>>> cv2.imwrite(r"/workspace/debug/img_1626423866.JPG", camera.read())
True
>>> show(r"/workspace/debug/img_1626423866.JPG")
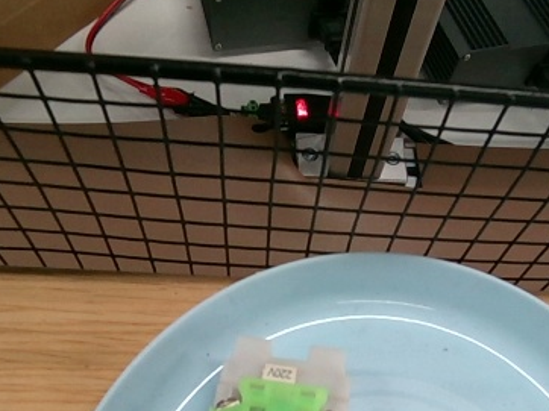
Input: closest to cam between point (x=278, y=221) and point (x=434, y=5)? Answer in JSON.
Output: {"estimate": "point (x=434, y=5)"}
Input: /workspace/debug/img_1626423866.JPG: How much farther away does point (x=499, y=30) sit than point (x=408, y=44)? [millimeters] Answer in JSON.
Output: {"estimate_mm": 128}
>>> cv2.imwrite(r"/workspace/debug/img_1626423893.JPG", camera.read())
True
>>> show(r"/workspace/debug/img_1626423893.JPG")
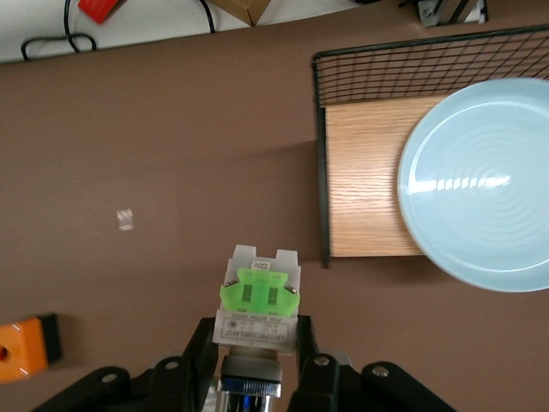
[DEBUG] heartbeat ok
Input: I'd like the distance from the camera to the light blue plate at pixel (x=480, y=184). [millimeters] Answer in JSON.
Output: {"estimate_mm": 300}
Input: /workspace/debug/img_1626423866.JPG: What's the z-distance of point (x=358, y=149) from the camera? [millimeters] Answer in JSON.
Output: {"estimate_mm": 389}
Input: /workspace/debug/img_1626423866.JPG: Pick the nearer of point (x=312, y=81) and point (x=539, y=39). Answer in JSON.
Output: {"estimate": "point (x=312, y=81)"}
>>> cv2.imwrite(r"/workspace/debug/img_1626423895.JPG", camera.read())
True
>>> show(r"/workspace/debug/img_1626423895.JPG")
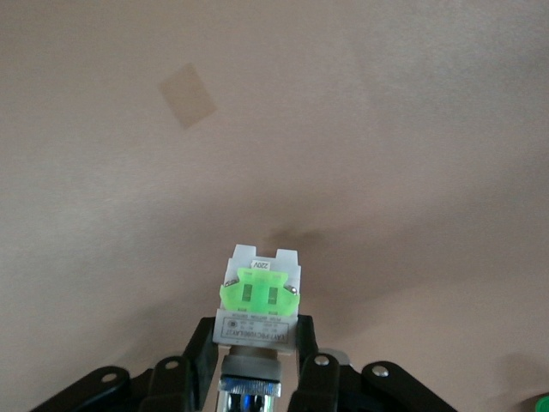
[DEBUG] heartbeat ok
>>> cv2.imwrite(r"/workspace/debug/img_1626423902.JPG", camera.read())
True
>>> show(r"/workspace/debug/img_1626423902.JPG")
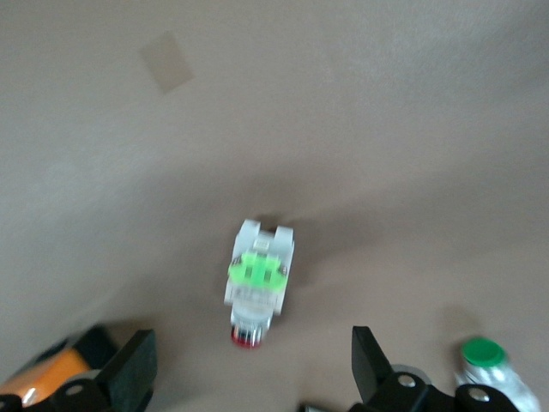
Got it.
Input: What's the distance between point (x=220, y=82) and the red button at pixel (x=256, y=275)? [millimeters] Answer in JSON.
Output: {"estimate_mm": 120}
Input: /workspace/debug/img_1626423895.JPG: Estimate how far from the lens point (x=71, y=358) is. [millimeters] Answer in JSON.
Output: {"estimate_mm": 227}
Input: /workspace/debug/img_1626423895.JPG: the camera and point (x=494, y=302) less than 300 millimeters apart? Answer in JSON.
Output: {"estimate": true}
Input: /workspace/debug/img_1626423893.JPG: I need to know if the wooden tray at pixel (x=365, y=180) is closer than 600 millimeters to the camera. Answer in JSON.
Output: {"estimate": true}
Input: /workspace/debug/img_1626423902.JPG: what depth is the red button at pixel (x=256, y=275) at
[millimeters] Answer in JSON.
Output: {"estimate_mm": 206}
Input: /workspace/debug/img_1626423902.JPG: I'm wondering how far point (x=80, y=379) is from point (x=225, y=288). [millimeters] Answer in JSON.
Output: {"estimate_mm": 133}
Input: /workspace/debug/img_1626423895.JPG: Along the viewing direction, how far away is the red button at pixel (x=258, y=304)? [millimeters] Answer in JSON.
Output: {"estimate_mm": 157}
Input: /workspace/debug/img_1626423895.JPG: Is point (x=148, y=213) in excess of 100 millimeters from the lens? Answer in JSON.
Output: {"estimate": true}
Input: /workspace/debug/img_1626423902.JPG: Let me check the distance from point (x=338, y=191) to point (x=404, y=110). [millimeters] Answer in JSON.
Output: {"estimate_mm": 62}
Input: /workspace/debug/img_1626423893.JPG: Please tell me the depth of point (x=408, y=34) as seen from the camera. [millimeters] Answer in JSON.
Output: {"estimate_mm": 475}
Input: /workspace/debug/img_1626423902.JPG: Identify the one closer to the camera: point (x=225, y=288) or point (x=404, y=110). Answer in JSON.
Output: {"estimate": "point (x=404, y=110)"}
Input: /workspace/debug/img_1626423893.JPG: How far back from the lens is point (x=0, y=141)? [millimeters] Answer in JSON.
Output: {"estimate_mm": 569}
